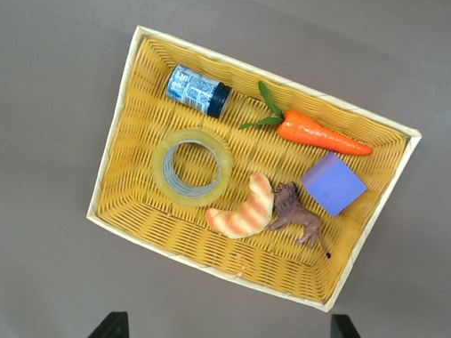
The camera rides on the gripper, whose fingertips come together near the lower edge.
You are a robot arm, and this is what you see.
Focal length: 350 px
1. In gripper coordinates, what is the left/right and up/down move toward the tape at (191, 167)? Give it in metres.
0.085 to the left, 0.062 up
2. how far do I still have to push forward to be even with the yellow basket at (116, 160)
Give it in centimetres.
33.7
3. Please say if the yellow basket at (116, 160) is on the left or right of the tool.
left
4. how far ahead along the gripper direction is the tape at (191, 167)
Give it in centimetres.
37.9
